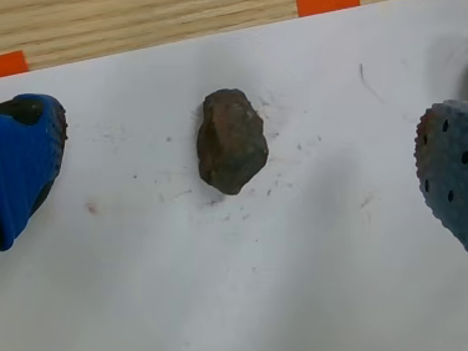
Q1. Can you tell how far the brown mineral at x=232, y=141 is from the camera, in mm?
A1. 129 mm.

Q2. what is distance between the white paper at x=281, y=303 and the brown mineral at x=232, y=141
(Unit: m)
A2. 0.07 m.

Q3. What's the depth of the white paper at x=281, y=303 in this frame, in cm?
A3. 16 cm.

